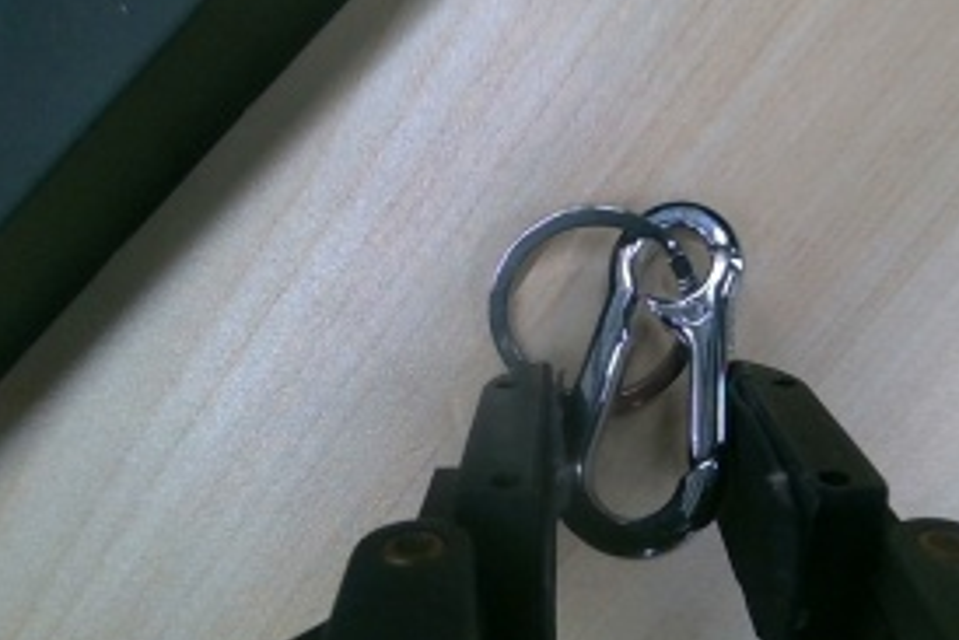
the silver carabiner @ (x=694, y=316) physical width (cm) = 1.7
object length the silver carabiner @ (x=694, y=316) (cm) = 4.8
